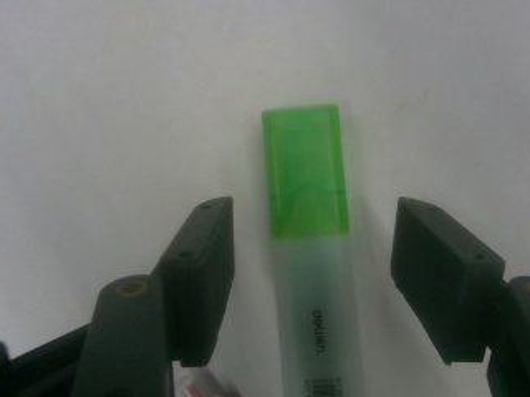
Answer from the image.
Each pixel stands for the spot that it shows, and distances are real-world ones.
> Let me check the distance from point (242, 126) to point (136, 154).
3.9 cm
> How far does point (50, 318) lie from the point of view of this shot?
12.8 cm
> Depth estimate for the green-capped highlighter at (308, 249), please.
10.7 cm
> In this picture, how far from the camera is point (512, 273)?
11.7 cm
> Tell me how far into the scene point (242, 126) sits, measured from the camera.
12.6 cm
